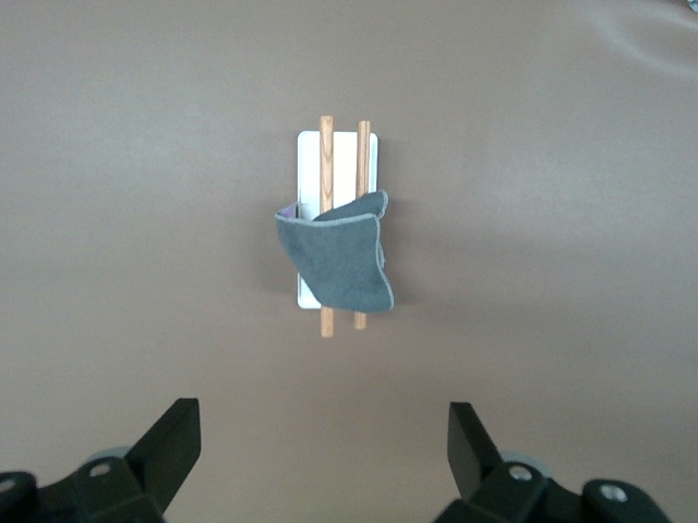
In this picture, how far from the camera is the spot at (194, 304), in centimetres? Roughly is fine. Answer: 59cm
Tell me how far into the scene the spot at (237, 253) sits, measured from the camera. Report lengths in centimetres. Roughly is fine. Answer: 58cm
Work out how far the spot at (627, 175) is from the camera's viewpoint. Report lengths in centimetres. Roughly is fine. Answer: 60cm
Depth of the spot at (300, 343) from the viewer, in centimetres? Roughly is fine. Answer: 61cm
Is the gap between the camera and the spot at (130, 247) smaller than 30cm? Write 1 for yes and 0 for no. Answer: 0
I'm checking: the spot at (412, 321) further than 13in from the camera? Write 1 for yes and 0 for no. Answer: 1
